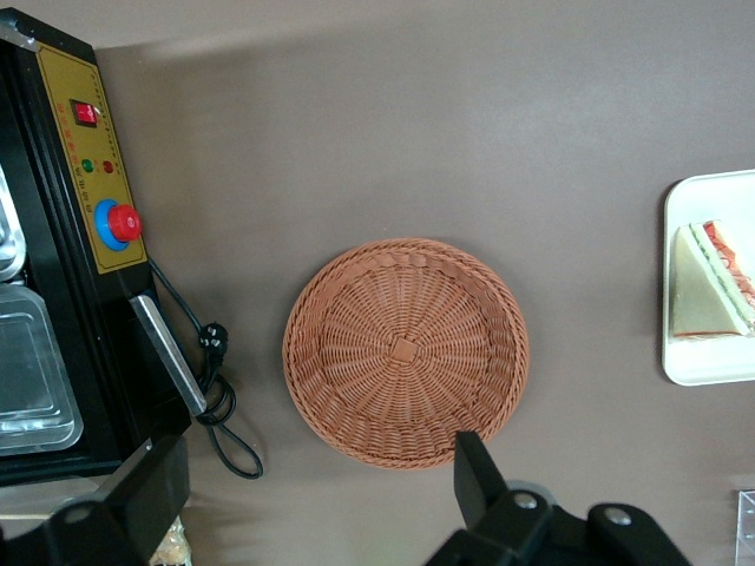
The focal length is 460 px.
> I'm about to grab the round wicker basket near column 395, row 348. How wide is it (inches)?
11.4
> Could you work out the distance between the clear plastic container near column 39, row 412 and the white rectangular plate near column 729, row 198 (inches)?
33.2
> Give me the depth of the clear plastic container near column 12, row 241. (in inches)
17.9
